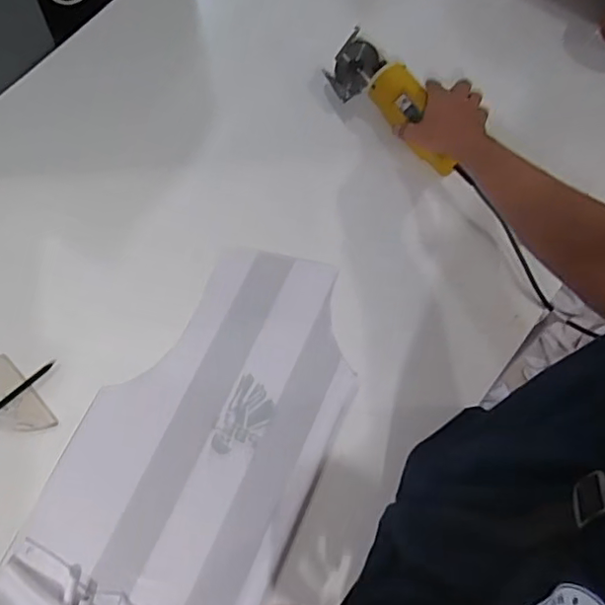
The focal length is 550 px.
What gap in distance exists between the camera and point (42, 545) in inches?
22.67

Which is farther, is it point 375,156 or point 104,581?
point 375,156

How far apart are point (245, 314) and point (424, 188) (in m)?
0.310

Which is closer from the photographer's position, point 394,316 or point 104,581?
point 104,581

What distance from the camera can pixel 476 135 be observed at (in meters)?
0.693

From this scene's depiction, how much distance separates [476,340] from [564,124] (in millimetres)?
428

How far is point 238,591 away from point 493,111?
0.799m

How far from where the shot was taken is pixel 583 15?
88.7cm

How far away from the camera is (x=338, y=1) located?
929mm

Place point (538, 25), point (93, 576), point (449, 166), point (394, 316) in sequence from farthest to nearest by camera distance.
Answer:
point (538, 25) → point (449, 166) → point (394, 316) → point (93, 576)

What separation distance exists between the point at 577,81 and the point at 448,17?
231 millimetres

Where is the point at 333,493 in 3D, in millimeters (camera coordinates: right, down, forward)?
(33, 221, 643)

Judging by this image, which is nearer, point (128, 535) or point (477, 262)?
point (128, 535)

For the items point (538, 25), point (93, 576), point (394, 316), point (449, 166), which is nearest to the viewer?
point (93, 576)

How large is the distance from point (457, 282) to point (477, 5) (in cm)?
50.6

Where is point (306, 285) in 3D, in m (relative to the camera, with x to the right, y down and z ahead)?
(0.003, -0.021, 0.704)

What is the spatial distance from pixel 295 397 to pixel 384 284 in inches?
7.10

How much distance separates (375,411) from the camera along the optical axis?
0.676 meters

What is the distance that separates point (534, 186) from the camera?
24.46 inches

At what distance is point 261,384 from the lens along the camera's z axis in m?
0.672

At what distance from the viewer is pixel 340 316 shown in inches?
26.72

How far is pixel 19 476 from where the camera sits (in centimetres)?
59.9

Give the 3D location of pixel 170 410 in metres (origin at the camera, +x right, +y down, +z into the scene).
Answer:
(-0.159, 0.129, 0.646)
